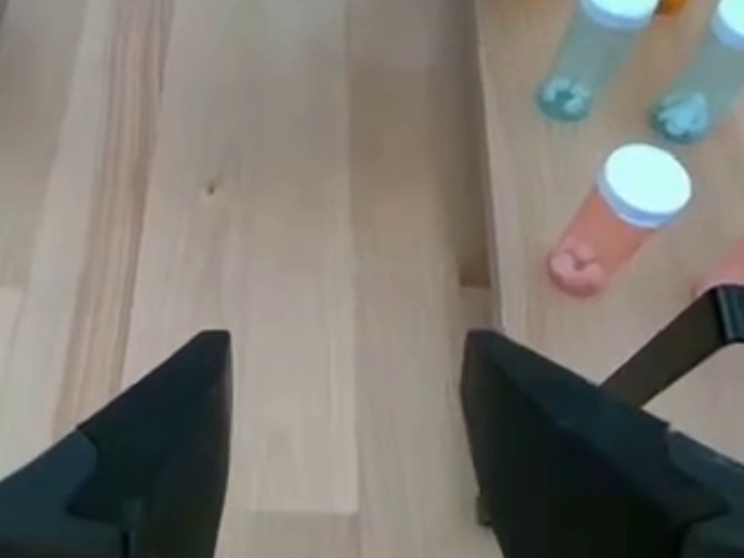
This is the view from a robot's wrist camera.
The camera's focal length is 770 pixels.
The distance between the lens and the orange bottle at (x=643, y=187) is 23.3 centimetres.
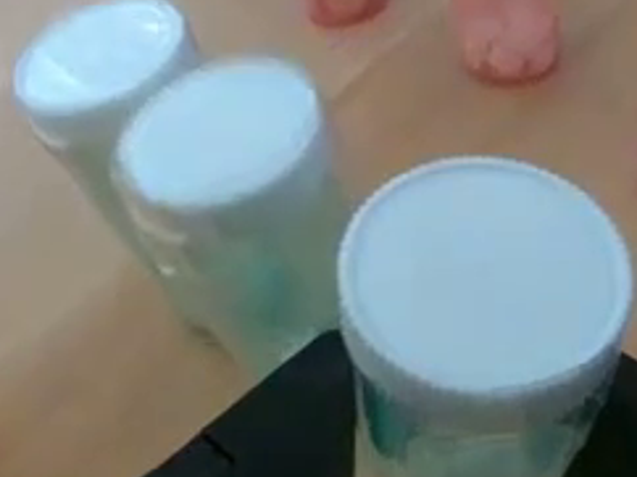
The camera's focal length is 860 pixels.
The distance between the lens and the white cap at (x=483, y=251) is 7.5 centimetres.
